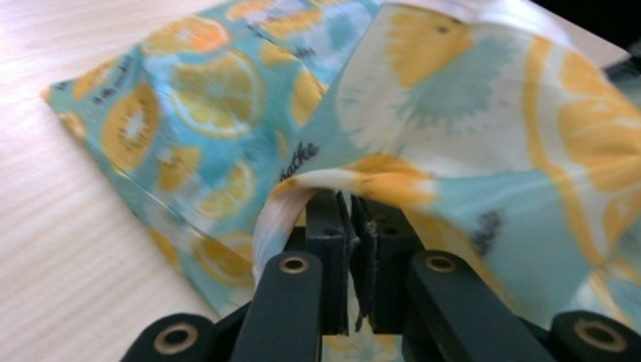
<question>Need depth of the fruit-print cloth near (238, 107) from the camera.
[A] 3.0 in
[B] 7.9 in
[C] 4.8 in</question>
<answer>[B]</answer>
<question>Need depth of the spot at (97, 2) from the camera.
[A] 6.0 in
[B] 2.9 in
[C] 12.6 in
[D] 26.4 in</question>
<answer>[C]</answer>
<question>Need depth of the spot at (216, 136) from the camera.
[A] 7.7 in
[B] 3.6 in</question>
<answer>[A]</answer>
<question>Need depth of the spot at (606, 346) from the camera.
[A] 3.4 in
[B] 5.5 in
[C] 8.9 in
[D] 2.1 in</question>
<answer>[D]</answer>
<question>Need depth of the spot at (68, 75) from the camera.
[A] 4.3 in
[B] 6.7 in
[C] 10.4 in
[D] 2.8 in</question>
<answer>[C]</answer>
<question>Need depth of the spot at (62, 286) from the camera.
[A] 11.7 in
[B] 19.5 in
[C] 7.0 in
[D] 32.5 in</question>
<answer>[C]</answer>
